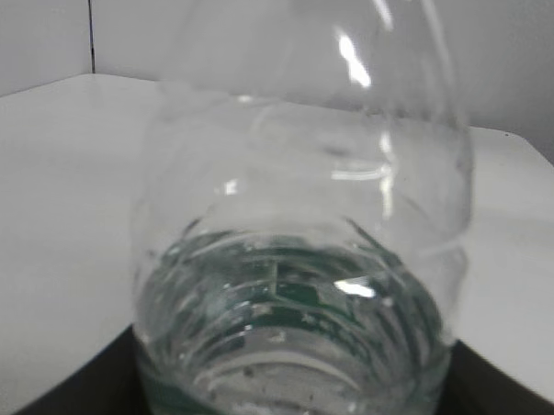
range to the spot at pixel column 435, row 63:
49 centimeters
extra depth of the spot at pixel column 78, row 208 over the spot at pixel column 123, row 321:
8 centimeters
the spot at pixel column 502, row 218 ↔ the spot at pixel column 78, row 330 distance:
29 centimeters
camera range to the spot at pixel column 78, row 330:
20 centimeters
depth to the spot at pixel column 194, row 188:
32 centimeters
